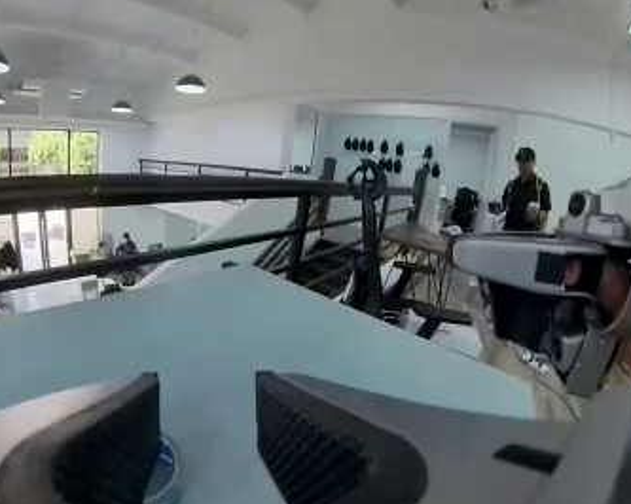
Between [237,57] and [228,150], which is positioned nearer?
[237,57]

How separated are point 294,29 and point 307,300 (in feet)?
16.648

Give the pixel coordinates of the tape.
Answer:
[160,472]

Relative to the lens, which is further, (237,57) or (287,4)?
(237,57)

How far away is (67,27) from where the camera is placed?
8.480 ft

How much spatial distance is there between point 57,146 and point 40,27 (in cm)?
276.9

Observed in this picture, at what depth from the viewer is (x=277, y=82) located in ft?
14.528

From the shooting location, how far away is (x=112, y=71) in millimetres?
4393

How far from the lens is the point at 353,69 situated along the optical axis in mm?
3912

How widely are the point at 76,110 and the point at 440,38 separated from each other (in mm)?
6595

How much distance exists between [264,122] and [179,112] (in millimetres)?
2059

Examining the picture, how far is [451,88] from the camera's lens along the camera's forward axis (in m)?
3.412

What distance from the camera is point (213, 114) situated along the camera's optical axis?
5.417 meters

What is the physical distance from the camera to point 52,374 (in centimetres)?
26.8

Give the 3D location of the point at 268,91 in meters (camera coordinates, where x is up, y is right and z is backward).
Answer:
(2.753, -0.659, -4.541)

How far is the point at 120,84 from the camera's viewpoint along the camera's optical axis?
15.440 ft

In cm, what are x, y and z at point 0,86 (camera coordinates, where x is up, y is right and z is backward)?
(337.3, -571.6, -275.6)

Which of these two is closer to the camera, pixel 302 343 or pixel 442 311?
pixel 302 343
